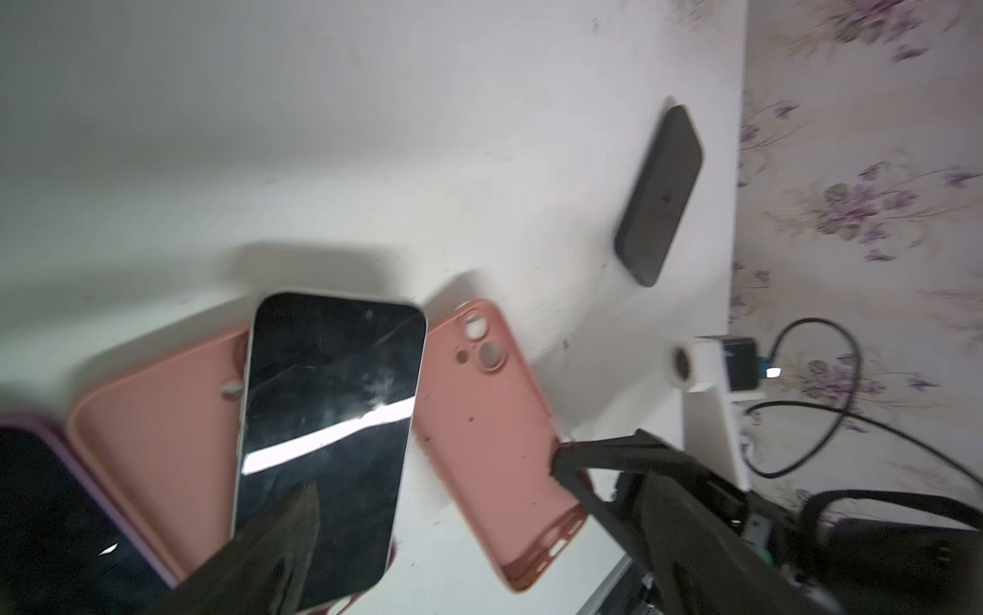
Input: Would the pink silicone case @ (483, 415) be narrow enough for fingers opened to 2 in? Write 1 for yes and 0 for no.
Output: 0
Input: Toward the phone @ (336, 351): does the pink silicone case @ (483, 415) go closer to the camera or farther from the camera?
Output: closer
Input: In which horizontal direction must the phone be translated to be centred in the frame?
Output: right
